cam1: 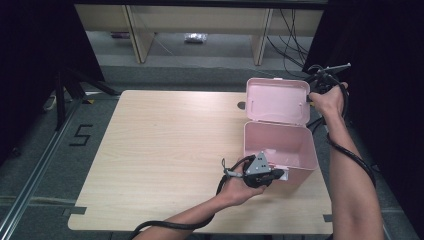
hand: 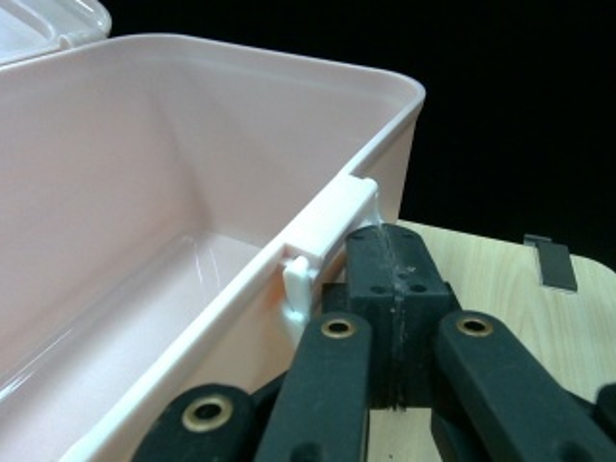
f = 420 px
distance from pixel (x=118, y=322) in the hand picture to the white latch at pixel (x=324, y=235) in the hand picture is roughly 7 inches
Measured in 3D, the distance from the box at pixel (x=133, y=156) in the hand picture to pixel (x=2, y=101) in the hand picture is 3 inches.
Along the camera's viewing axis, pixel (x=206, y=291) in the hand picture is 10 inches out.
